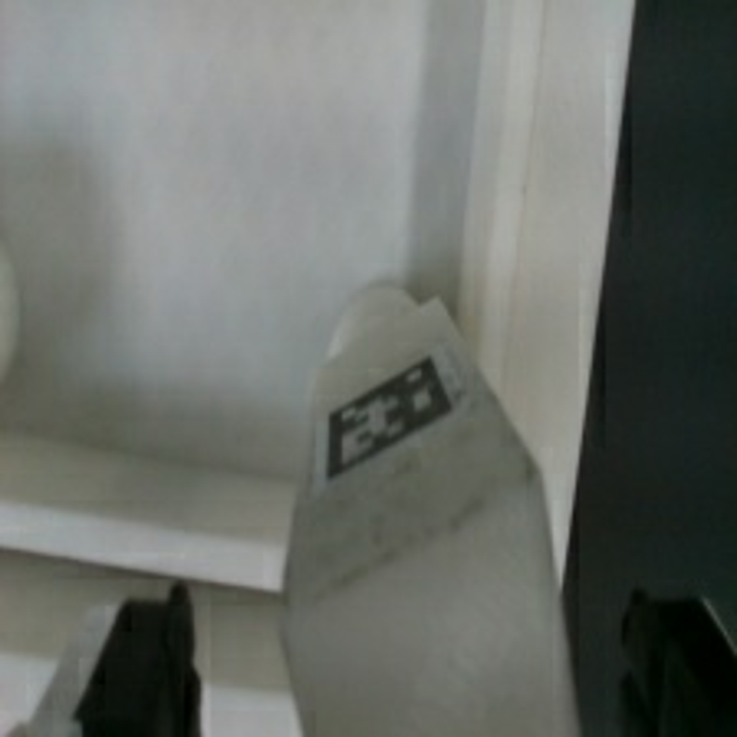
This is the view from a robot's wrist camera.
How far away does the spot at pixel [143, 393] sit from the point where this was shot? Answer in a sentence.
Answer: The z-distance from the camera to the spot at pixel [143, 393] is 14.4 cm.
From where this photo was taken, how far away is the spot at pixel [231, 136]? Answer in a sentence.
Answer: The spot at pixel [231, 136] is at a depth of 13.8 cm.
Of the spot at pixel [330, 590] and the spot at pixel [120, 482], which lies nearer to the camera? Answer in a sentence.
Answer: The spot at pixel [330, 590] and the spot at pixel [120, 482] differ in depth, and the closer of them is the spot at pixel [330, 590].
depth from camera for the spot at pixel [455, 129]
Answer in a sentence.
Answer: From the lens, the spot at pixel [455, 129] is about 14.2 cm away.
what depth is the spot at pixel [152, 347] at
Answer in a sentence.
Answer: Along the camera's viewing axis, the spot at pixel [152, 347] is 14.3 cm out.
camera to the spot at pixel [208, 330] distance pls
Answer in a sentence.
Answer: From where the picture was taken, the spot at pixel [208, 330] is about 14.3 cm away.
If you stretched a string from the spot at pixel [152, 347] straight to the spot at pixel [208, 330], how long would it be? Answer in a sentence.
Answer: distance from the spot at pixel [152, 347] to the spot at pixel [208, 330] is roughly 1.5 cm
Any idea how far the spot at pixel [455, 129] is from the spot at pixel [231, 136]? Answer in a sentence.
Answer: A straight line from the spot at pixel [455, 129] to the spot at pixel [231, 136] would be 6.0 cm long.
